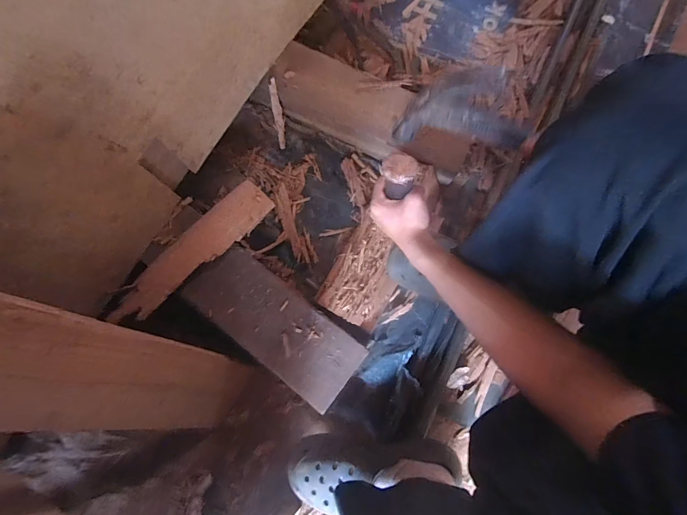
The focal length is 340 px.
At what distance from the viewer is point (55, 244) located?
1.405 feet

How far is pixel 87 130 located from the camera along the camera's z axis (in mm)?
395

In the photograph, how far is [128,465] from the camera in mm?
560

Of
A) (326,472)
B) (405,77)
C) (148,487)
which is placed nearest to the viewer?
(326,472)

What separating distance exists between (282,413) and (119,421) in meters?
0.25

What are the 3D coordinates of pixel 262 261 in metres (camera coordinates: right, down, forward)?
(-0.145, 0.006, 0.618)

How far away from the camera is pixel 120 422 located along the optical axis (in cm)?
42.3

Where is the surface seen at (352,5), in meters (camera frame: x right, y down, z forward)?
(0.019, -0.546, 0.747)

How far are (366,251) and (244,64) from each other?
0.37 m

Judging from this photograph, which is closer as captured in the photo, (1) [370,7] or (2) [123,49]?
(2) [123,49]

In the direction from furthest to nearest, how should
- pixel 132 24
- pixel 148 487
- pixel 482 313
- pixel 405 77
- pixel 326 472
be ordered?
pixel 405 77, pixel 148 487, pixel 326 472, pixel 132 24, pixel 482 313

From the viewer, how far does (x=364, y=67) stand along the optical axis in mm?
732

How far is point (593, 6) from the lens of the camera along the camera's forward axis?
2.387ft

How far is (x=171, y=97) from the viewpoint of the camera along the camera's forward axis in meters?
0.47

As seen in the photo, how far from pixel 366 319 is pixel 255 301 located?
0.18 m

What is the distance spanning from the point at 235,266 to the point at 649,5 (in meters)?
0.99

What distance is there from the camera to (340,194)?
2.135 ft

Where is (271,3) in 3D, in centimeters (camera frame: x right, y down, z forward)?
(-11.8, -41.7, 56.5)

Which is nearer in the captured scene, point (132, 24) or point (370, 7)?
point (132, 24)

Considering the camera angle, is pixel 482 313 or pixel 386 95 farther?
pixel 386 95

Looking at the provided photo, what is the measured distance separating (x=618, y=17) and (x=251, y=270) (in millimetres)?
917

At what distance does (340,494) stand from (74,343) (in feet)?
1.01

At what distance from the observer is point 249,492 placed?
0.56 metres
